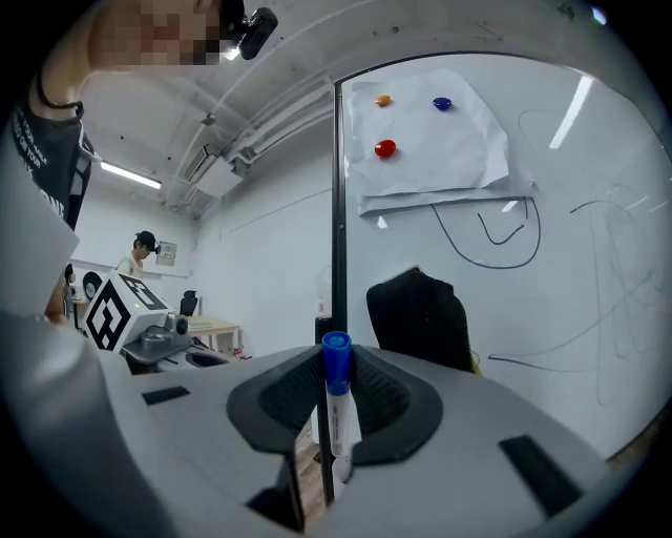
[INFO] depth reading for the marker seen at [336, 405]: 10.0 centimetres
[INFO] point-to-point distance the marker seen at [336, 405]–the spot at [292, 377]: 6.3 centimetres
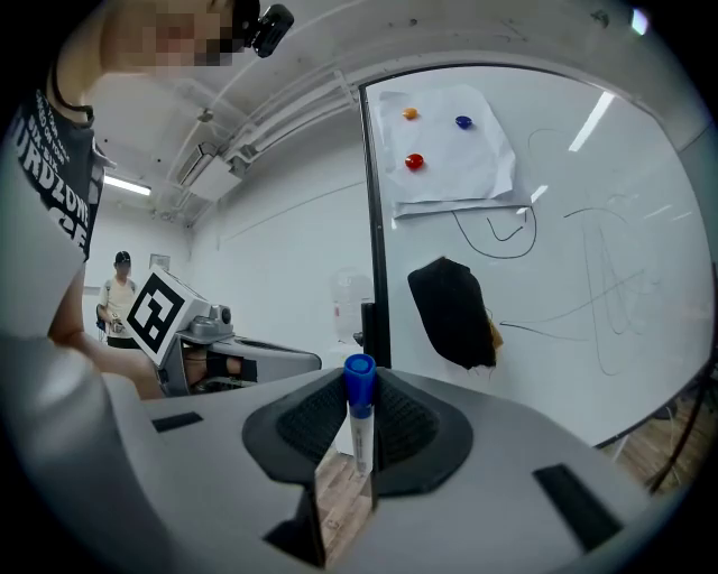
[INFO] depth reading for the blue cap seen at [359, 407]: 9.8 centimetres
[INFO] point-to-point distance the blue cap seen at [359, 407]–the spot at [302, 270]: 148.7 centimetres
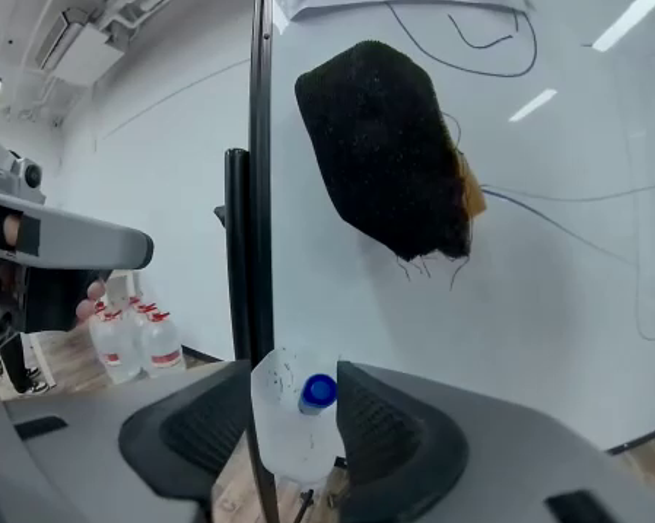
[INFO] depth reading for the spot at [382, 268]: 15.6 centimetres
[INFO] point-to-point distance the spot at [174, 139]–the spot at [105, 229]: 171.5 centimetres
